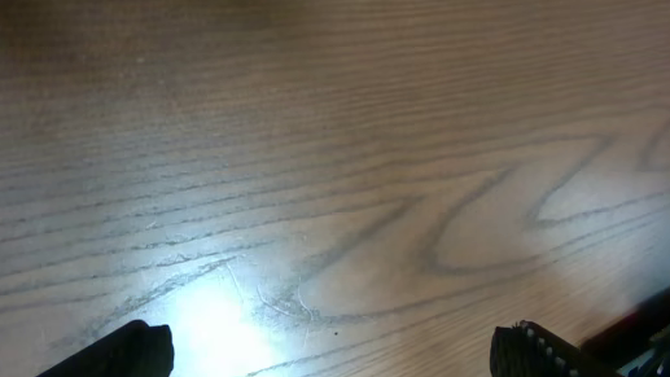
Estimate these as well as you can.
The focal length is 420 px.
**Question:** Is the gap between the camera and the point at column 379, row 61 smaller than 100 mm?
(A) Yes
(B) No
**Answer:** B

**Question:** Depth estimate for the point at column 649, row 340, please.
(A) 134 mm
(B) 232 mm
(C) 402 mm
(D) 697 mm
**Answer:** C

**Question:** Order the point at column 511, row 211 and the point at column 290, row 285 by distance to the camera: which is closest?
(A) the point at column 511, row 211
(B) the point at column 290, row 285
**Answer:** B

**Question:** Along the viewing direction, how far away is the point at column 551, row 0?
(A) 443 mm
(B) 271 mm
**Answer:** B

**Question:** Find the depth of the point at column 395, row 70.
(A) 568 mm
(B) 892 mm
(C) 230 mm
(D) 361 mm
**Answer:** C

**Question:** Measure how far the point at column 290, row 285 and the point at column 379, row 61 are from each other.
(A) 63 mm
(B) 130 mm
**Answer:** B

